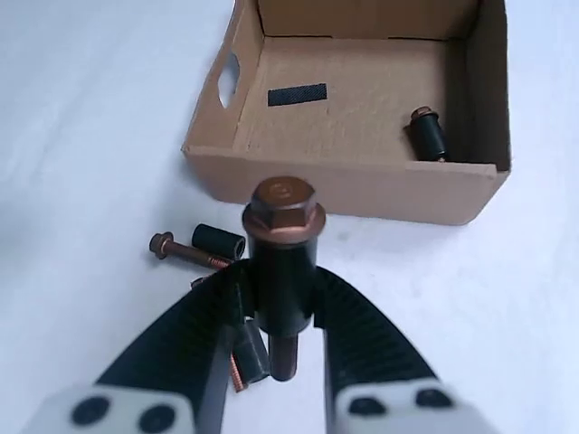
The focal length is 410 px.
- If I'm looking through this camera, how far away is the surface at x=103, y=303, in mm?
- 292 mm.
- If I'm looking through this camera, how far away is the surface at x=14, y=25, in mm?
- 464 mm.
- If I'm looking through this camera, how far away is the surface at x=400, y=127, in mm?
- 322 mm.
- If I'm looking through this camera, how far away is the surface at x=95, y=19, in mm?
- 448 mm.
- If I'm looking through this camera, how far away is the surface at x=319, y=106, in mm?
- 344 mm.
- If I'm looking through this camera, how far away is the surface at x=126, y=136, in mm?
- 361 mm.
